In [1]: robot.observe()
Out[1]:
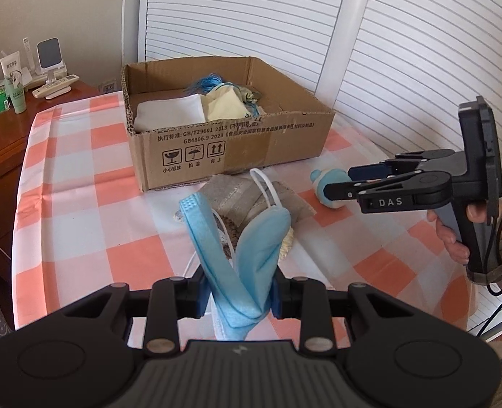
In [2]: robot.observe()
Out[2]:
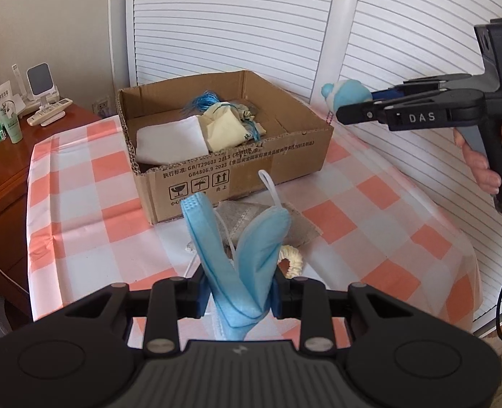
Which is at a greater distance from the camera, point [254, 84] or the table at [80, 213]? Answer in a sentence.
Point [254, 84], it's more distant.

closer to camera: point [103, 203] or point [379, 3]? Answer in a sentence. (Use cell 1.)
It's point [103, 203].

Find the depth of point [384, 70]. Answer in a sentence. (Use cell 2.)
Its depth is about 44.5 cm.

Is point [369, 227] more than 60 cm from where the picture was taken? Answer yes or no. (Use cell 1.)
no

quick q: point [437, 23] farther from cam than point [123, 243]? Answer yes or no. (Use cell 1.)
yes

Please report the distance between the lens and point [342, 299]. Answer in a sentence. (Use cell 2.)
It's roughly 9.4 cm from the lens.

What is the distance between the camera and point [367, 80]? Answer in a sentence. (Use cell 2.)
Its depth is about 48.0 cm.

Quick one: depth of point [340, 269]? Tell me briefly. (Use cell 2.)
Looks like 28.0 cm.

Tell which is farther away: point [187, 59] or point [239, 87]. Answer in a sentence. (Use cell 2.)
Point [187, 59] is farther.

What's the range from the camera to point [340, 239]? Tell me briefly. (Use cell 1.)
28.8 cm, roughly.

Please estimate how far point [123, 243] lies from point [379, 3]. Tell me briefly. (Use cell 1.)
Roughly 58.8 cm.

